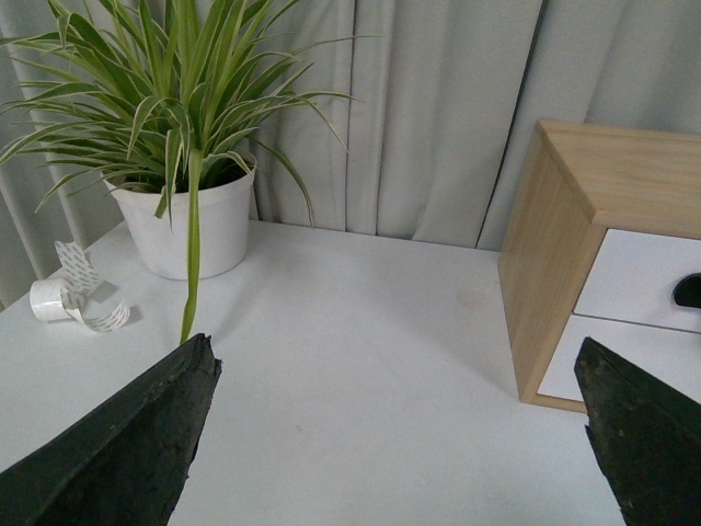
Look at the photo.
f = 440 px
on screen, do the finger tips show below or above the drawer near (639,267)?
below
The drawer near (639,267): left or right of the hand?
right
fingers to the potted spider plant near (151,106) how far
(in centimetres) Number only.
35.9
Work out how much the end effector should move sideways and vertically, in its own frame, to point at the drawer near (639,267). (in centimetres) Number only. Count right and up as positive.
20.8, -9.5
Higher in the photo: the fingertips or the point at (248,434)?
the fingertips
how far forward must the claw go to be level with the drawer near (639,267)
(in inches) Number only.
8.0
